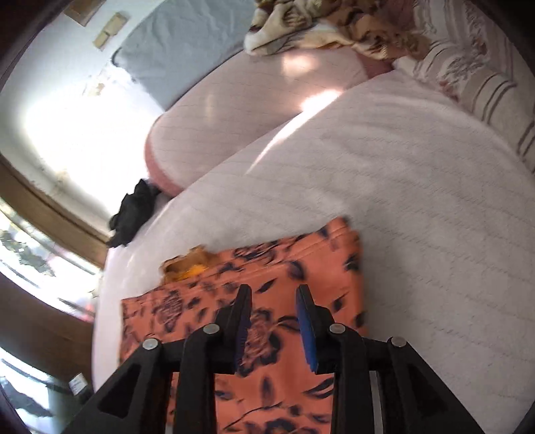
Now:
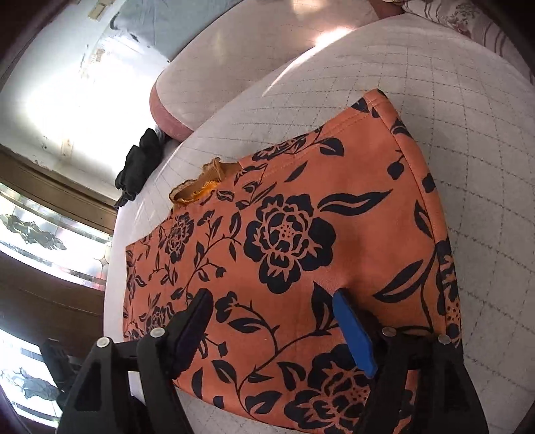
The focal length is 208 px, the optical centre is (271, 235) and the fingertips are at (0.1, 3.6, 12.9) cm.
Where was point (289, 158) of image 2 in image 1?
[262, 268]
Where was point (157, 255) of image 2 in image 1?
[151, 320]
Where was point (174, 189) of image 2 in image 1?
[166, 261]
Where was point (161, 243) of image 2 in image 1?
[154, 309]
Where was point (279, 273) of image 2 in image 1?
[245, 363]
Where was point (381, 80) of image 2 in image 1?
[354, 179]
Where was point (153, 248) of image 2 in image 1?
[147, 311]
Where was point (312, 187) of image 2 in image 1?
[276, 303]
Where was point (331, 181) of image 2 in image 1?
[291, 303]
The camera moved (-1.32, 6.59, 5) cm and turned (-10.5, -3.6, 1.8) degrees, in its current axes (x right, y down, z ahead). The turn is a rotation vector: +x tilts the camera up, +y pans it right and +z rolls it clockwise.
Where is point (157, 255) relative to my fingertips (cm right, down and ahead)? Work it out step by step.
Same point in image 1: (151, 320)
Lens distortion: too large to triangulate
Estimated depth ≈ 27.7 cm
Right of the camera ≈ -17.1 cm
Down from the camera ≈ 3.0 cm
Offset = (right, down, depth) − fingertips = (-17.1, 3.0, 27.7) − (0.1, 3.6, 12.9) = (-17.2, -0.6, 14.8) cm
Between the fingers? no
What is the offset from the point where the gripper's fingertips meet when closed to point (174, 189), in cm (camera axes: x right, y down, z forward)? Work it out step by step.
Same point in image 1: (166, 261)
Lens distortion: too large to triangulate
Estimated depth ≈ 30.4 cm
Right of the camera ≈ -15.7 cm
Down from the camera ≈ -7.5 cm
Offset = (right, down, depth) − fingertips = (-15.7, -7.5, 30.4) − (0.1, 3.6, 12.9) = (-15.8, -11.1, 17.5) cm
Between the fingers? no
